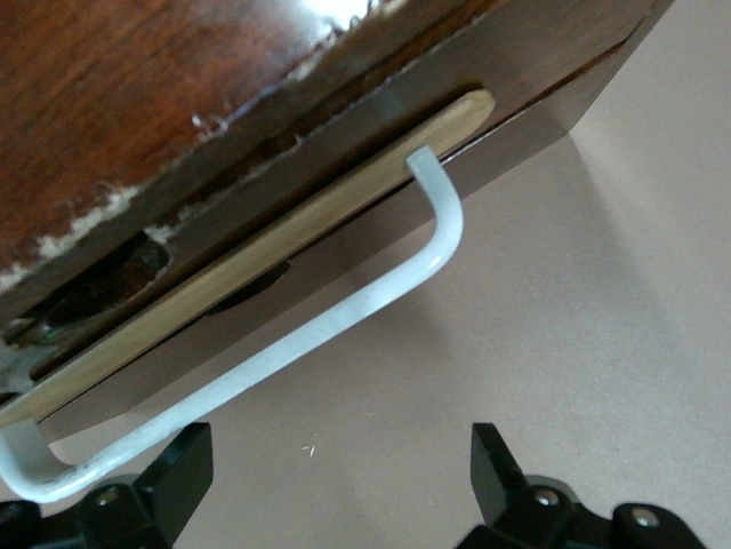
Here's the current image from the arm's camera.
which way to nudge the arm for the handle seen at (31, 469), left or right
left
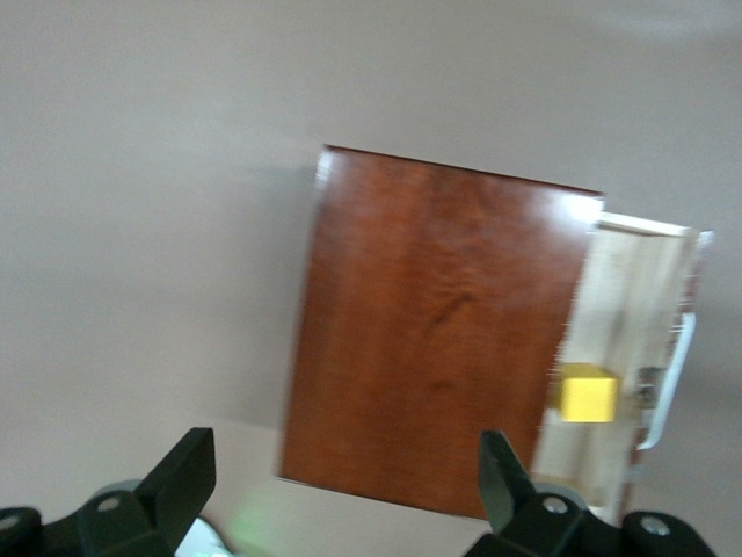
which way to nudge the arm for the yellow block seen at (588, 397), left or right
right
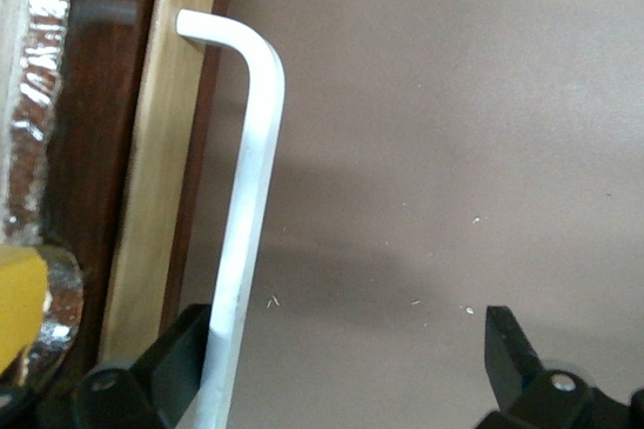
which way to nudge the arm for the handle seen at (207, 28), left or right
left
